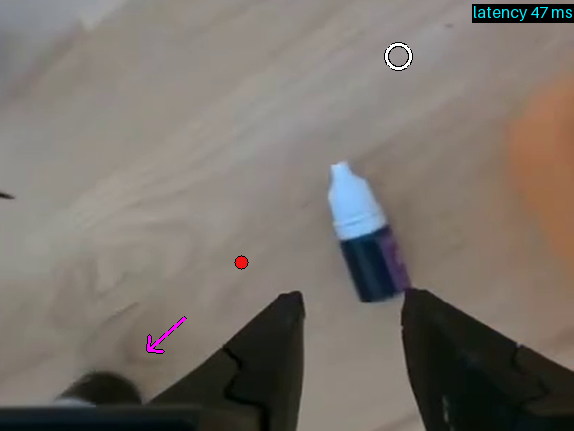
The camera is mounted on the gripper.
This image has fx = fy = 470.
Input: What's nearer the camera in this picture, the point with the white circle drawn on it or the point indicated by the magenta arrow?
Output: the point with the white circle drawn on it
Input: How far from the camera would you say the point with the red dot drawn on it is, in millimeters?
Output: 190 millimetres
